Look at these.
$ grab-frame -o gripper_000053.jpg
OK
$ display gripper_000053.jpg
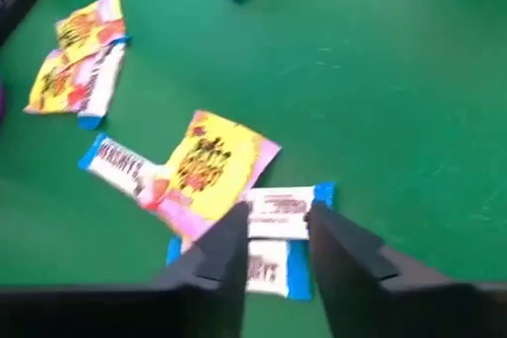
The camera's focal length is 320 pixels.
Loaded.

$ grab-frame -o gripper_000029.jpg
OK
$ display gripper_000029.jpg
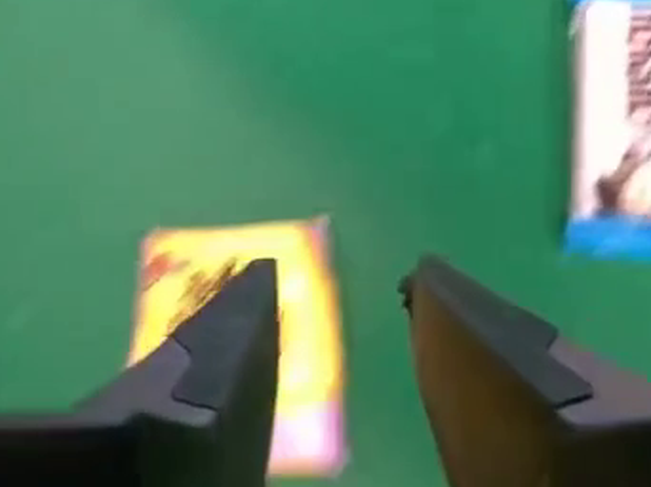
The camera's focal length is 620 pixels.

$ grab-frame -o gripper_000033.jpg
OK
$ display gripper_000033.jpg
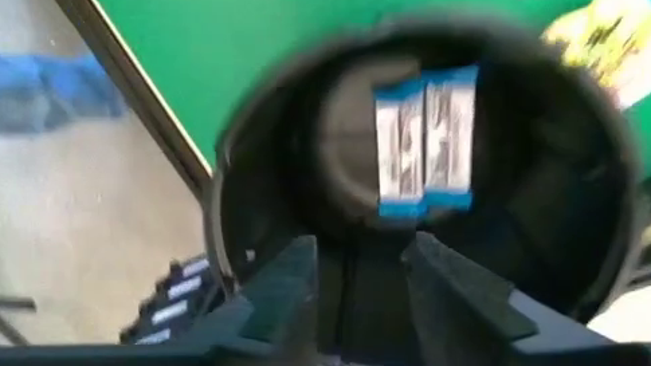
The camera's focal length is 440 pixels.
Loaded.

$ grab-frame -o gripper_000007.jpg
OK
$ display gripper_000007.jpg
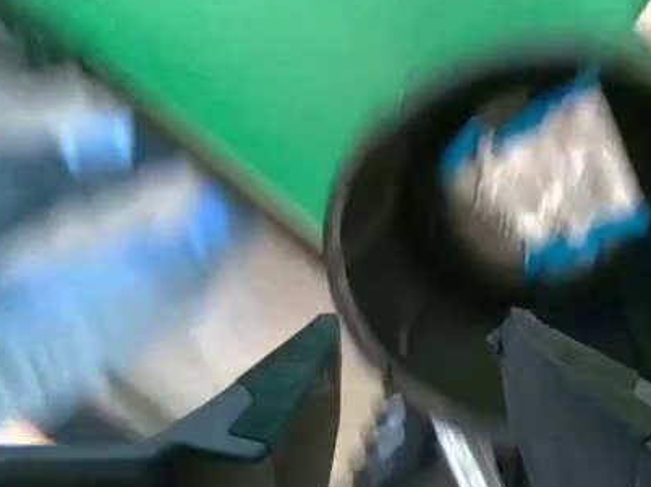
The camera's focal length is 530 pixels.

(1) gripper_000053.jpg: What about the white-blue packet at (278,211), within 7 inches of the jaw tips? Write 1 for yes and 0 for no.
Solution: 1
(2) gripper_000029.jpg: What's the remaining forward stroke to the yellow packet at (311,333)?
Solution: Ignoring sideways offset, the yellow packet at (311,333) is ahead of the fingertips along the gripper's pointing direction by 3.1 inches.
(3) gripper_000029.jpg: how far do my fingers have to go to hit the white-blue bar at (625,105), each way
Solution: The arm brings its fingertips to the white-blue bar at (625,105) by translating the gripper 3.8 inches right, 0.3 inches up and 3.8 inches forward.
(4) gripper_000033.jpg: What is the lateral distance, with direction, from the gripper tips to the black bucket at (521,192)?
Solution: The side offset from the fingertips to the black bucket at (521,192) works out to 4.3 inches right.
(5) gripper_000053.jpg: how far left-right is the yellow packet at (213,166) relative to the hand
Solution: The left/right displacement of the yellow packet at (213,166) relative to the tool tip is 1.4 inches left.
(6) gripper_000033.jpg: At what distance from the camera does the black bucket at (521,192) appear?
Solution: In camera coordinates, the black bucket at (521,192) has a depth of 10.5 inches.
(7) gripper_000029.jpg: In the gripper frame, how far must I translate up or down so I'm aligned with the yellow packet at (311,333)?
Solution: The up/down offset of the yellow packet at (311,333) from the tool axis, in the gripper frame, is 2.5 inches down.
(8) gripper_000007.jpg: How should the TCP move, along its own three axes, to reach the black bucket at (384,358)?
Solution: Getting the fingertips onto the black bucket at (384,358) requires moving 0.3 inches left, 3.2 inches down and 4.5 inches forward.
